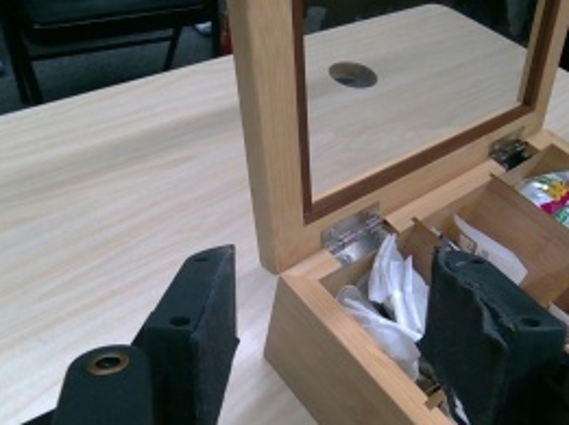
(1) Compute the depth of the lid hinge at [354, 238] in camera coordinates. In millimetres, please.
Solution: 227 millimetres
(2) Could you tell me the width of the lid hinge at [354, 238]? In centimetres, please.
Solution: 2 centimetres
